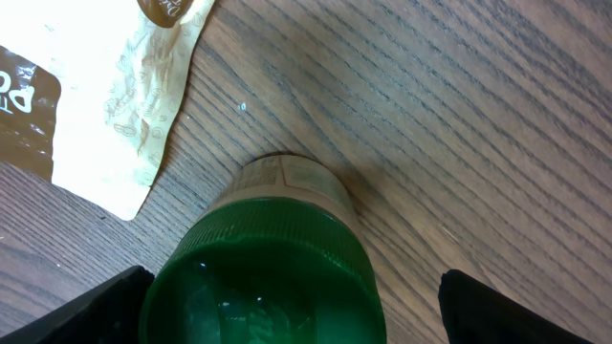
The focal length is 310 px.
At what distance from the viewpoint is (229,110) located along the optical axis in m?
0.148

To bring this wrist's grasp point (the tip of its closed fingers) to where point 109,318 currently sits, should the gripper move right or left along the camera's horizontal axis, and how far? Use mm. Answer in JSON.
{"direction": "left", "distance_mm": 46}

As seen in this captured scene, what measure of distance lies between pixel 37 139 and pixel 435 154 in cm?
18.4

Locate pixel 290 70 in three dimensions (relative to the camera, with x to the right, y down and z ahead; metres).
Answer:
(-0.006, -0.046, 0.143)

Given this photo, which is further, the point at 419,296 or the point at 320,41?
the point at 419,296

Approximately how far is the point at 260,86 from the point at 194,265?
0.094 meters

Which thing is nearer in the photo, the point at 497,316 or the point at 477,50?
the point at 497,316

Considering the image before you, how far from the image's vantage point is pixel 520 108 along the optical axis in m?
0.144

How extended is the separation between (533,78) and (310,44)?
0.338ft

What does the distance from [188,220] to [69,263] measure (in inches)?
3.03

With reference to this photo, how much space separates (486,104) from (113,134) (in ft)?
0.555

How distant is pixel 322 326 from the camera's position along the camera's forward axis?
0.079 meters

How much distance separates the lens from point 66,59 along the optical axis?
118mm

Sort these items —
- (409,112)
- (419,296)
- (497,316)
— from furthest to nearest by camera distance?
(419,296)
(409,112)
(497,316)

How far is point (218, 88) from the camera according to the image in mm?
146

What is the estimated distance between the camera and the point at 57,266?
17.5 cm

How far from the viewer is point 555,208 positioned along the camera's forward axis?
157mm

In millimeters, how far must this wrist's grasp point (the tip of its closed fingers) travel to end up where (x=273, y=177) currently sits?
38

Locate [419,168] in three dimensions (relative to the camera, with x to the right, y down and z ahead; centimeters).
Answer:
(5.7, -0.1, 15.3)

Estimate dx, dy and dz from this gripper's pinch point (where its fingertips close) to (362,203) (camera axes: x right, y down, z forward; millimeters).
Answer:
(31, -18, 64)

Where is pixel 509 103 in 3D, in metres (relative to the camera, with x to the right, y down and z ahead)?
(0.096, -0.031, 0.144)

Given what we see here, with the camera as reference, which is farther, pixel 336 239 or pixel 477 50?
pixel 477 50

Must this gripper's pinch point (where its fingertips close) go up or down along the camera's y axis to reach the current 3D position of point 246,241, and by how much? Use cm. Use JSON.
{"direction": "up", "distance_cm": 1.8}

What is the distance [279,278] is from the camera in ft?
0.245

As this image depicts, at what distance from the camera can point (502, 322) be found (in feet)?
0.216

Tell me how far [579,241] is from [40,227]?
0.289m

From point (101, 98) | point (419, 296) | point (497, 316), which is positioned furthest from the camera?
point (419, 296)
